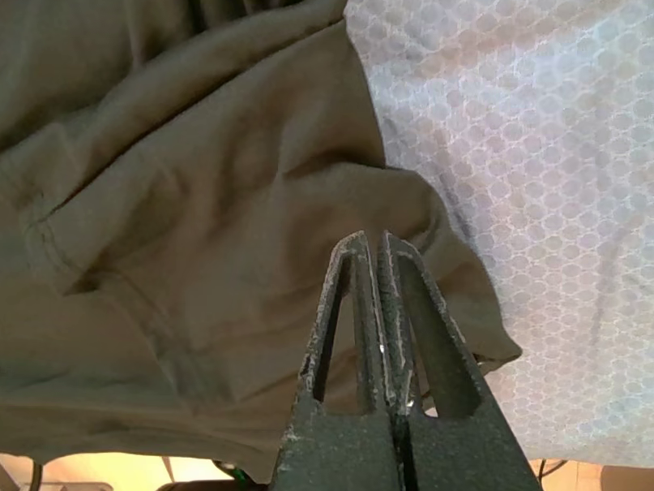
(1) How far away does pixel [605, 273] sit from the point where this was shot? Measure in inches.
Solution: 8.3 in
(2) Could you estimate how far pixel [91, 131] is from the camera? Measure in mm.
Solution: 196 mm
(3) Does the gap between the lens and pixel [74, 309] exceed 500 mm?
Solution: No
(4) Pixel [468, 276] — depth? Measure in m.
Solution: 0.205 m
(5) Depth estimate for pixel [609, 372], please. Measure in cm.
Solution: 24.3 cm
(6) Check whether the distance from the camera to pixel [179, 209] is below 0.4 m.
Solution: Yes
